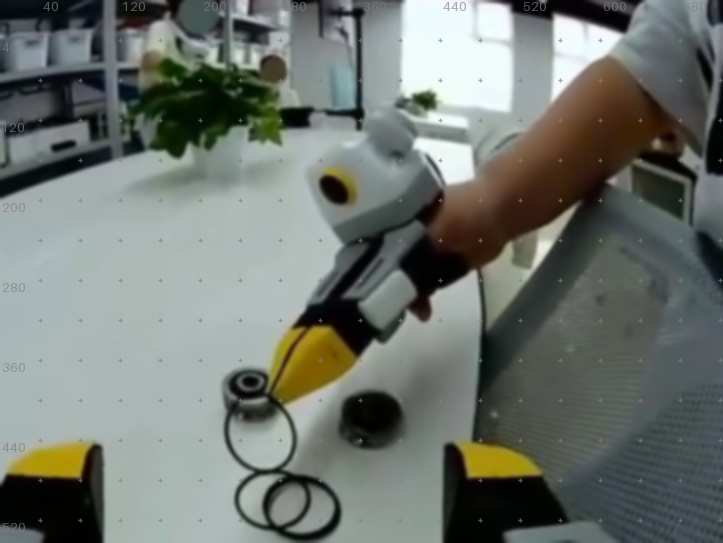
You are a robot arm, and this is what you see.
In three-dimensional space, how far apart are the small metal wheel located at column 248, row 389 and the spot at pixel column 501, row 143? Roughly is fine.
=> 1147 mm
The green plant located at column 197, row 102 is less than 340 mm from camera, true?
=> no
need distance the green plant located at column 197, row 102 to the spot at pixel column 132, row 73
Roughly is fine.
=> 2574 mm
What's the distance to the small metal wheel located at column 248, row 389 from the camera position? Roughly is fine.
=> 255 mm
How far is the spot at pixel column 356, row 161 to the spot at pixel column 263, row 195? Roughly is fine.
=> 548 mm
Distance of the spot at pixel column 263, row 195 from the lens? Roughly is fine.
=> 742 mm
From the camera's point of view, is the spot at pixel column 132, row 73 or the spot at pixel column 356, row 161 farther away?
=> the spot at pixel column 132, row 73
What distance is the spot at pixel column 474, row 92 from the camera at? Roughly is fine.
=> 4885 mm
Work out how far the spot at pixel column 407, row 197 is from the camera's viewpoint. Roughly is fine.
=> 233 mm
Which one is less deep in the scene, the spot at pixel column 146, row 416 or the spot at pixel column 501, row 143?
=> the spot at pixel column 146, row 416
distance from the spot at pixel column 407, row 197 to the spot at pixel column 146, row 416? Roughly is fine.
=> 237 mm
